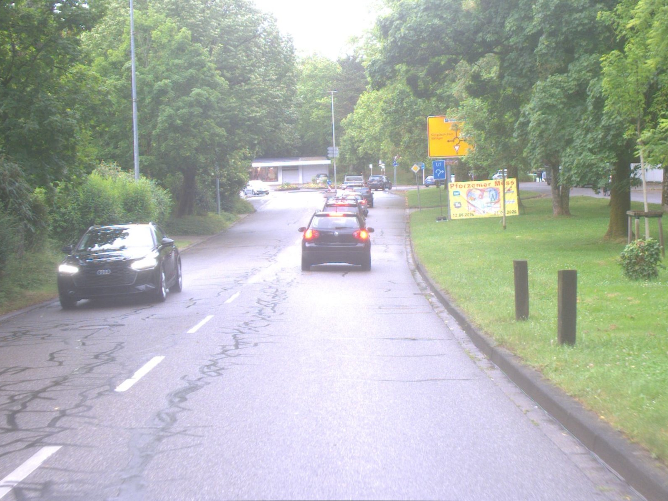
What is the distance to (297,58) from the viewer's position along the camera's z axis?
6493cm

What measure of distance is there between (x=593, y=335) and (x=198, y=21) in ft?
163

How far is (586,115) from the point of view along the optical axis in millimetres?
39400

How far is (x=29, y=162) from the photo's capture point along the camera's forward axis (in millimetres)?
28038

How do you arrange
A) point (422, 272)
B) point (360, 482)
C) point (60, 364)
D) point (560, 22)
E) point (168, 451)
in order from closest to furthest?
1. point (360, 482)
2. point (168, 451)
3. point (60, 364)
4. point (422, 272)
5. point (560, 22)

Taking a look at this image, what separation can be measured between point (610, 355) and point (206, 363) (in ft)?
13.6

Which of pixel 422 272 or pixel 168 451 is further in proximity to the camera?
pixel 422 272

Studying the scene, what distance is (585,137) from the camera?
36423 millimetres

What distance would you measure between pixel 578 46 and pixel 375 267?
10.8 m

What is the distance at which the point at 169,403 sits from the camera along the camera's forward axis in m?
11.5

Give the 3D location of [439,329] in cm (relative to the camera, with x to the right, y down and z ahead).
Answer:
(136, 100, 1836)

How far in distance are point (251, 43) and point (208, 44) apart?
8049mm

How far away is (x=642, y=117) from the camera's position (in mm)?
31537

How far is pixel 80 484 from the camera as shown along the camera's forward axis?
8.09 metres

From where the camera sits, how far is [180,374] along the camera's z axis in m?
13.7

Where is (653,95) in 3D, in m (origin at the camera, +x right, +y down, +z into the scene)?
(8.67, -4.17, 38.82)

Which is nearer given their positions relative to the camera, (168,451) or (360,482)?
(360,482)

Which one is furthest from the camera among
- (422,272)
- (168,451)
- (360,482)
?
(422,272)

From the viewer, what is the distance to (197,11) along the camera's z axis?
62999 millimetres

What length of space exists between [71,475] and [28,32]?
26936 millimetres

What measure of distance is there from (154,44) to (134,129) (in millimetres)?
3756

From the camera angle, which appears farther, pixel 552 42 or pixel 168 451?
pixel 552 42

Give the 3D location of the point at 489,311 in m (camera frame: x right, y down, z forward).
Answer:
(2.07, 0.80, 18.94)
